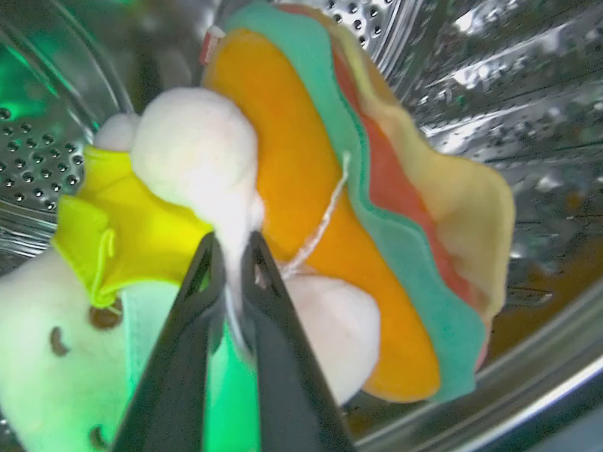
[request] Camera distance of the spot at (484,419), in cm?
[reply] Its depth is about 14.4 centimeters.
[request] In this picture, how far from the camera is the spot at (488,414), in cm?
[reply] Somewhere near 14.5 centimeters.
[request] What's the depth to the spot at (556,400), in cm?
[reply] The spot at (556,400) sits about 13.7 centimeters away.
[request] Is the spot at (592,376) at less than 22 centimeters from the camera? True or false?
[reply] true
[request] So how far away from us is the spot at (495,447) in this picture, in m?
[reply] The spot at (495,447) sits about 0.137 meters away.
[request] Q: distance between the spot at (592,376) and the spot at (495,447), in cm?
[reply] Looks like 4.0 centimeters.
